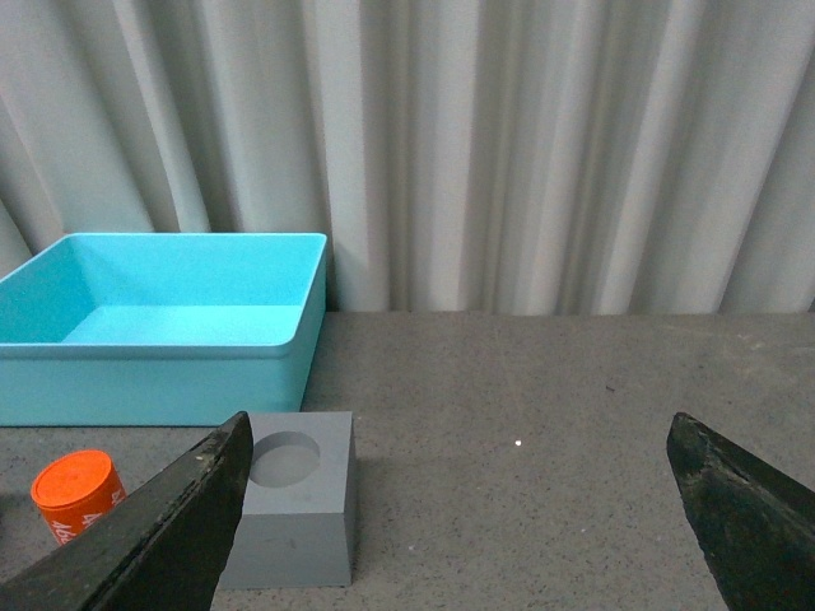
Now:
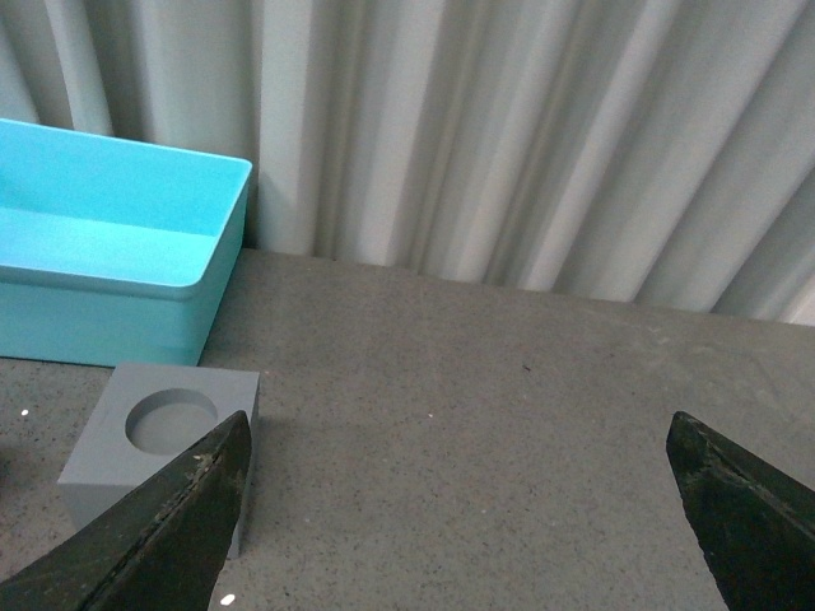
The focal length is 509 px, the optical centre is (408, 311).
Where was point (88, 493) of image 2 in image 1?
hidden
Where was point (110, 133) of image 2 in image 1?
[208, 229]
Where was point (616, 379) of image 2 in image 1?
[709, 391]
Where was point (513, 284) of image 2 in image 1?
[587, 311]
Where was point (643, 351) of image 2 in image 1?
[736, 360]
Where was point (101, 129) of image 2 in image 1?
[201, 227]
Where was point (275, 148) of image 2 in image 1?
[345, 218]
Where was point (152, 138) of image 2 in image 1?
[241, 228]
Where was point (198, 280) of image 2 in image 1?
[290, 339]
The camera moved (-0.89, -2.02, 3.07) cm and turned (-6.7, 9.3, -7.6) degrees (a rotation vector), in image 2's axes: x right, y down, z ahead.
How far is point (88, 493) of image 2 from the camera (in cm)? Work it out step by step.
Match in image 1: hidden, so can't triangulate
Depth by eye ~ 26.0 cm
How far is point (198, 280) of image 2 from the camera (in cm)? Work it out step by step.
Match in image 1: (290, 339)
Lens distortion: small
Corrected for the turn = (290, 339) rotated by (6.7, -9.3, 7.6) degrees = (200, 257)
Disparity in y = 257 - 280 = -23 px
Pixels from centre = 257 - 311 = -54 px
Depth = (focal length * move down - pixels from centre * move ahead) / disparity = (509 * (-2.02) - (-54) * 3.07) / (-23) = (-1028.18 - (-165.78)) / (-23) = -862.4 / (-23) = 37.5 cm
